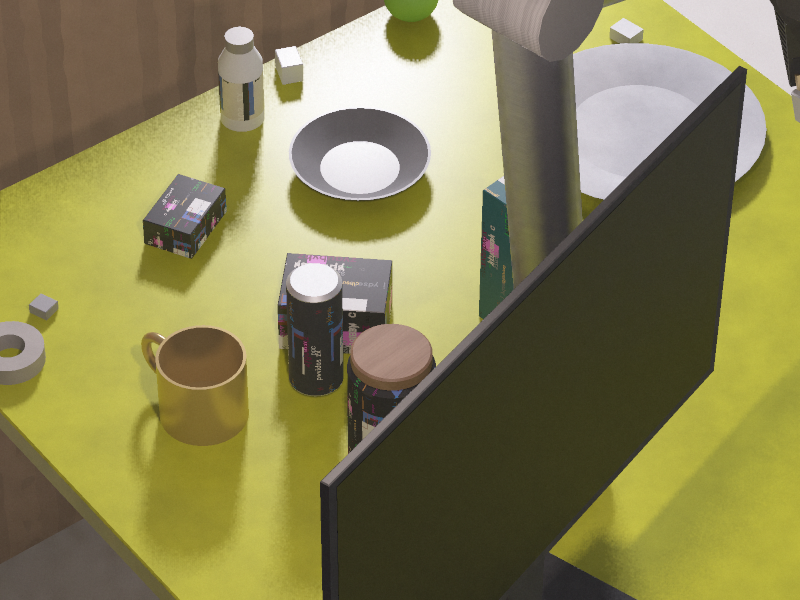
What's the camera's distance to the bottle at pixel [241, 82]?
Answer:
~10 feet
Where along the depth axis is pixel [711, 248], counting from the camera?
Answer:
~8 feet
pixel [60, 587] or the mug at pixel [200, 383] nearer to camera
Answer:
the mug at pixel [200, 383]
How far is pixel [711, 71] from me, looking through this camera?
Answer:
~10 feet
Say the depth of the block at pixel [289, 65].
Answer:
~10 feet
Need depth of pixel [479, 310] from the camera.
Answer:
~10 feet
Between pixel [379, 405] and pixel [169, 156], which is further from where the shot was taken?
Answer:
pixel [169, 156]
